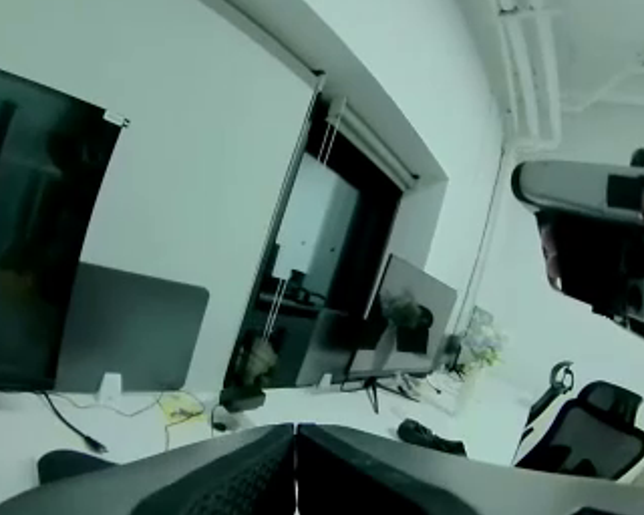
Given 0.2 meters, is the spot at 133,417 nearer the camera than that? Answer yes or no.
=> No
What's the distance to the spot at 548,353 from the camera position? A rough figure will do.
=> 2.2 meters
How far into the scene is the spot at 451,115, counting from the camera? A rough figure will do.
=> 1.5 meters
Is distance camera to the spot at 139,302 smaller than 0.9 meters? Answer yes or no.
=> Yes
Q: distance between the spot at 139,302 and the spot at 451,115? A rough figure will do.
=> 1.7 meters
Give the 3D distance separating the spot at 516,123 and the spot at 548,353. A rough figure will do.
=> 2.0 meters
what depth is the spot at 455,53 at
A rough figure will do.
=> 1.5 meters
